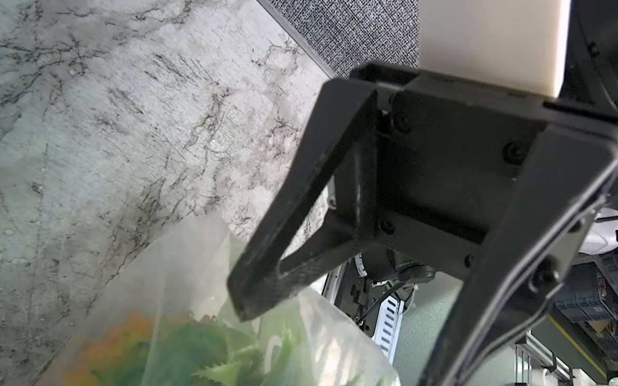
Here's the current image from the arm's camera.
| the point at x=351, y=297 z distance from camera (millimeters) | 450 |
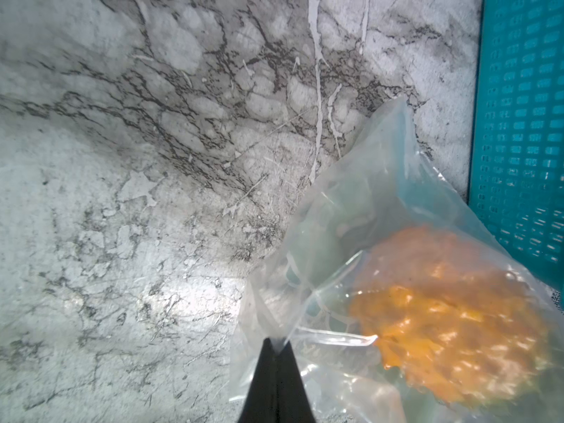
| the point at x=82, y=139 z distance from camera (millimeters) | 123 |
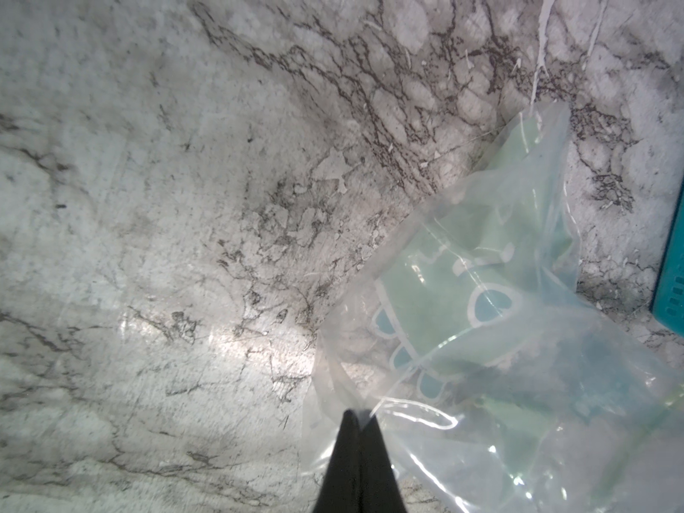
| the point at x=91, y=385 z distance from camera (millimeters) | 143 |
